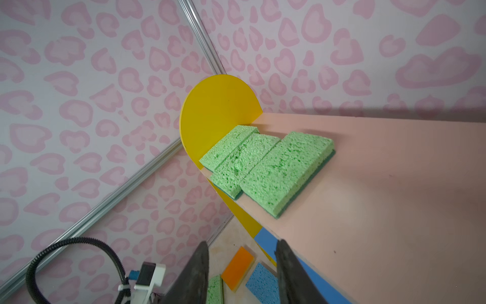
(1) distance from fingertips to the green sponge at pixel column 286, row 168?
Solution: I estimate 5.4in.
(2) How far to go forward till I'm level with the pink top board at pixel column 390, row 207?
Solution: 2.0in.
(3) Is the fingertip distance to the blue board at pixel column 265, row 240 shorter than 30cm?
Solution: No.
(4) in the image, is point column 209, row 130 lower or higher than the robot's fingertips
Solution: In the image, point column 209, row 130 appears higher than the robot's fingertips.
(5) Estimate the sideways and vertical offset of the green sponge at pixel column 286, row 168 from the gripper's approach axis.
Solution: Shift 2.3in to the right and 1.0in down.
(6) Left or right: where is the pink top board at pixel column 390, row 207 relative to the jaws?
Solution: Going by the photo, right.
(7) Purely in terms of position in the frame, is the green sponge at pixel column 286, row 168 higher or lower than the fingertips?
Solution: In the frame, the green sponge at pixel column 286, row 168 appears higher than the fingertips.
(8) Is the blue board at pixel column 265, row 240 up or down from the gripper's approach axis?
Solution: Move down.
